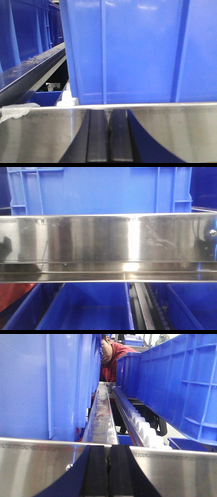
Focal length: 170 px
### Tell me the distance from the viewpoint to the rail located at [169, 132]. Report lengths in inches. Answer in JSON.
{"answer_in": 7.7}

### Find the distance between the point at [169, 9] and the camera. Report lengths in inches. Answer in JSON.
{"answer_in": 6.8}

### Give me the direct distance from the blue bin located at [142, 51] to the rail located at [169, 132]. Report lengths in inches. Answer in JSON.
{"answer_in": 3.8}

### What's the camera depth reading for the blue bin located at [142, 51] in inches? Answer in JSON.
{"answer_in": 7.1}

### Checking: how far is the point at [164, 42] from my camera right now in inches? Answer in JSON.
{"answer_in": 7.2}

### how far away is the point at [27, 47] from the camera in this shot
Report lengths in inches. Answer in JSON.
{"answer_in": 14.9}

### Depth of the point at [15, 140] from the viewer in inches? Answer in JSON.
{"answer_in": 7.1}

